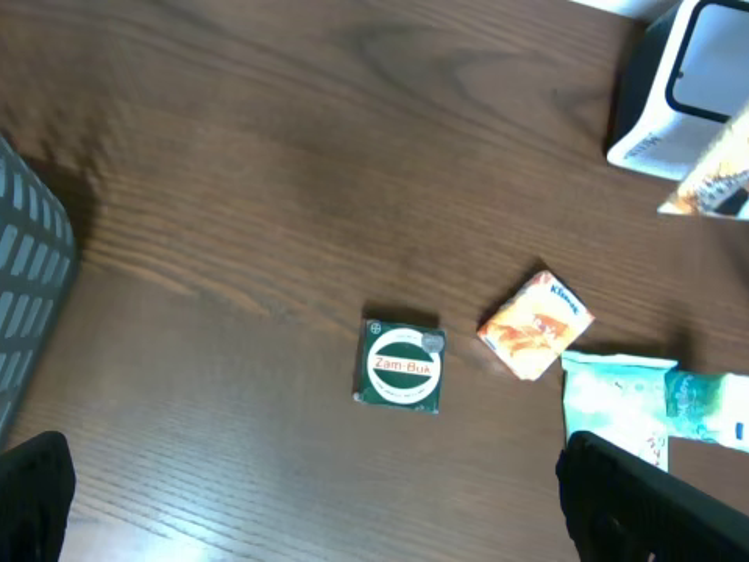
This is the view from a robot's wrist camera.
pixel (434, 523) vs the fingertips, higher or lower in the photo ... lower
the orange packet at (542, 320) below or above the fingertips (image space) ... above
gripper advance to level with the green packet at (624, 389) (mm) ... 240
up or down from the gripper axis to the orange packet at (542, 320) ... down
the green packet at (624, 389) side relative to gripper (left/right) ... right
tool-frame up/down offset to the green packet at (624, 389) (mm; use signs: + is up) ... -172
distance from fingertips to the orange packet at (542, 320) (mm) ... 344
